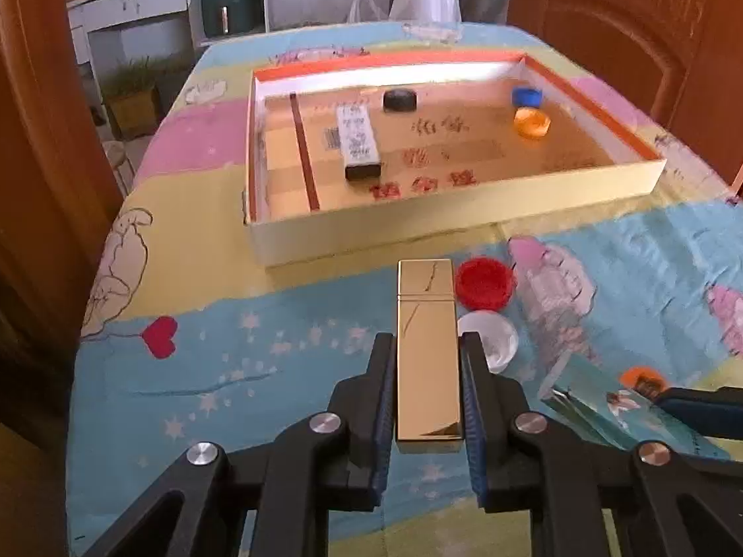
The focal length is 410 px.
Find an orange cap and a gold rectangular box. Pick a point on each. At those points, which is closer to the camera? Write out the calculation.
Orange cap: pixel (532, 123), depth ≈ 32.5 cm
Gold rectangular box: pixel (425, 347), depth ≈ 11.1 cm
Comparison: 11.1 < 32.5
Closer to the camera: gold rectangular box
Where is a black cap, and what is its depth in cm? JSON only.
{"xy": [400, 101], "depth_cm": 33.2}
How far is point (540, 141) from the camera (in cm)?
32.7
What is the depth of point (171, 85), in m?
1.429
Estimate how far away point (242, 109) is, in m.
0.342
